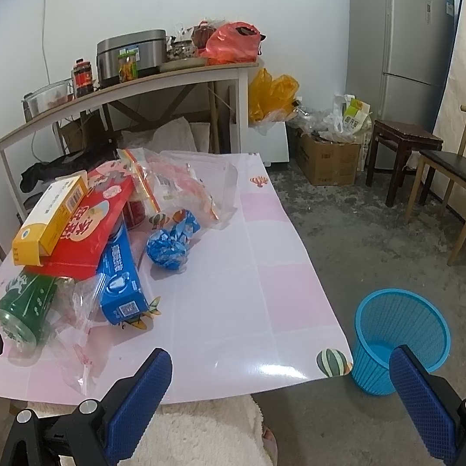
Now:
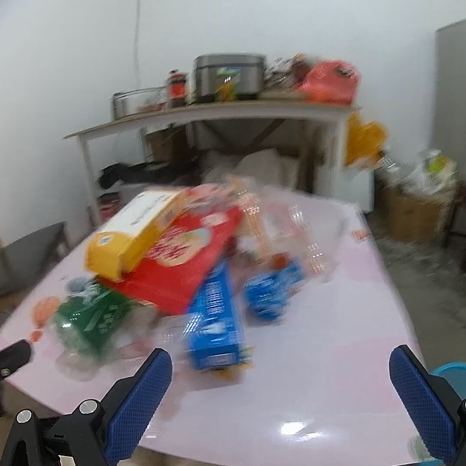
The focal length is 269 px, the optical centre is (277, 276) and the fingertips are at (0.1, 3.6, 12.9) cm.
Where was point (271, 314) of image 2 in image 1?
[174, 264]
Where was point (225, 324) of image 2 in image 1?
[125, 277]
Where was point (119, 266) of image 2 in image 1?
[38, 253]
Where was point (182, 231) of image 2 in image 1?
[87, 208]
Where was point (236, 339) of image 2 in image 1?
[136, 288]
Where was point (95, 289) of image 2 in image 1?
[25, 278]
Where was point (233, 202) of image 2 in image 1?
[128, 172]
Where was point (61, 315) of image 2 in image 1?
[1, 309]
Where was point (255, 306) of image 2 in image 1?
[157, 259]
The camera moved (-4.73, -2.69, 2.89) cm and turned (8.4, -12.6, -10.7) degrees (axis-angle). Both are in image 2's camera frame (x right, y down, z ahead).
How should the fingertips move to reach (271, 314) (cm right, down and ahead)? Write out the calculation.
Match in image 1: (174, 264)
Lens distortion: too large to triangulate
Estimated depth ≈ 30.4 cm
Right of the camera = (x − centre x) × depth ÷ focal length = (271 − 277) × 30.4 ÷ 269 = -0.7 cm
Down from the camera = (y − centre y) × depth ÷ focal length = (314 − 276) × 30.4 ÷ 269 = 4.3 cm
Offset = (right, down, depth) − fingertips = (-0.7, 4.3, 30.4) − (0.1, 3.6, 12.9) = (-0.8, 0.7, 17.5) cm
Between the fingers? no
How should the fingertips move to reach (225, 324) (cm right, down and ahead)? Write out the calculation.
Match in image 1: (125, 277)
Lens distortion: too large to triangulate
Estimated depth ≈ 23.2 cm
Right of the camera ≈ -4.6 cm
Down from the camera ≈ 4.3 cm
Offset = (right, down, depth) − fingertips = (-4.6, 4.3, 23.2) − (0.1, 3.6, 12.9) = (-4.7, 0.7, 10.3) cm
Between the fingers? no
